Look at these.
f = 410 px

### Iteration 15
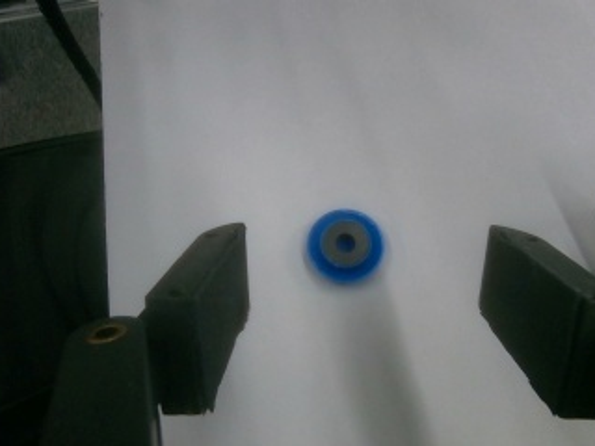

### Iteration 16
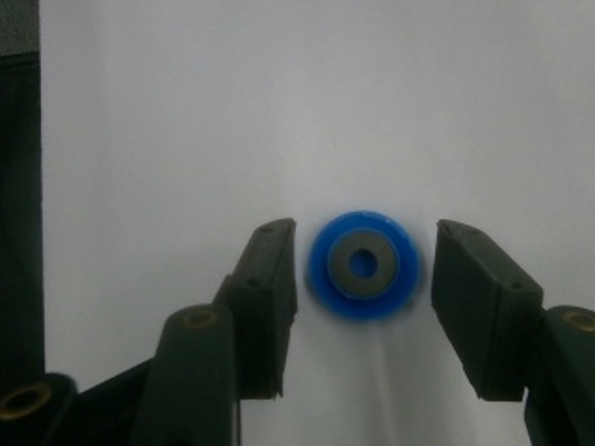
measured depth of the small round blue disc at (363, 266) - 11.1 cm
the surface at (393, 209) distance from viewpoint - 11.7 cm
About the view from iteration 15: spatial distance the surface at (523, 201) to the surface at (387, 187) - 5.7 cm
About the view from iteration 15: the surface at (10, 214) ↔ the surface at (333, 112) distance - 19.4 cm
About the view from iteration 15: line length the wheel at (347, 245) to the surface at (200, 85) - 10.3 cm
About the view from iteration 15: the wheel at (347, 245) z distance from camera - 15.5 cm
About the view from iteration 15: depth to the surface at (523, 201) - 16.2 cm
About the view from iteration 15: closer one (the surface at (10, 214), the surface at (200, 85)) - the surface at (200, 85)
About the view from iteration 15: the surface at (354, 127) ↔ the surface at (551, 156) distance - 8.8 cm
